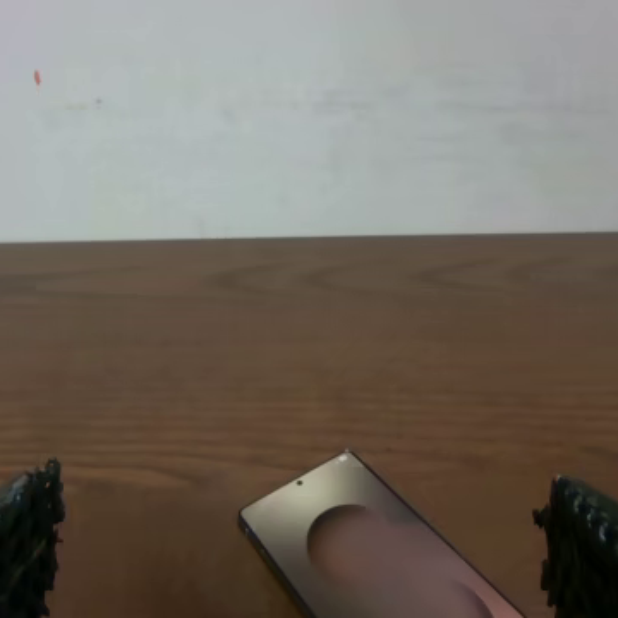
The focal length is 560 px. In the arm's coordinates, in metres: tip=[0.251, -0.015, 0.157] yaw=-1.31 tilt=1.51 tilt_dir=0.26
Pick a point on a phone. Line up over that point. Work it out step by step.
Phone: pixel (363, 550)
Spot straight below the gripper: below the picture
Error right in the picture ~ 0.028 m
Error up in the picture ~ 0.113 m
Picture right, in the arm's axes = (cos(yaw), sin(yaw)) = (cos(-1.31), sin(-1.31)) = (0.258, -0.966)
Picture up, in the arm's axes = (-sin(yaw), cos(yaw)) = (0.966, 0.258)
Move = error right * picture right + error up * picture up = 0.028 * (0.258, -0.966) + 0.113 * (0.966, 0.258) = (0.116, 0.002) m
Goal = tip + move = (0.251, -0.015) + (0.116, 0.002) = (0.367, -0.013) m
Distance to move = sqrt(0.116**2 + 0.002**2) = 0.116 m
Lined up before moving (within 0.02 m)? 0.116 >= 0.02, so no
